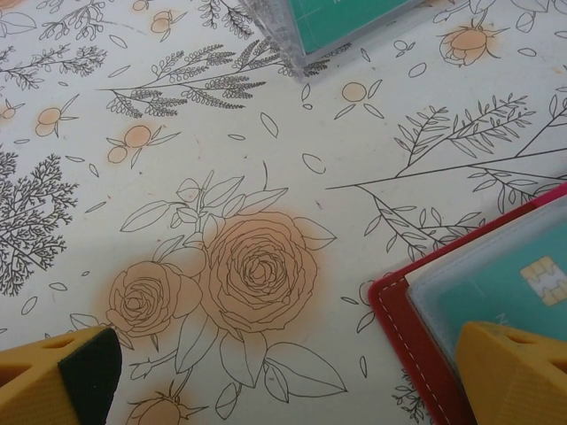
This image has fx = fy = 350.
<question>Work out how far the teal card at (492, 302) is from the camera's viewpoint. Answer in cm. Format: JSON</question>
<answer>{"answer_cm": 9.5}</answer>
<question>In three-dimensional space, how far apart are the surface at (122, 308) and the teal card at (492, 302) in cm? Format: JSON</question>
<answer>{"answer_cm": 11.7}</answer>
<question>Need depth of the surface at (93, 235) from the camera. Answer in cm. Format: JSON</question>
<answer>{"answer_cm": 13.3}</answer>
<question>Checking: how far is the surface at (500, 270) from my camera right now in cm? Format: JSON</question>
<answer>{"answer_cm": 9.6}</answer>
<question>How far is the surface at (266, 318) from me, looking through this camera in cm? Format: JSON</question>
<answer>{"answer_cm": 11.3}</answer>
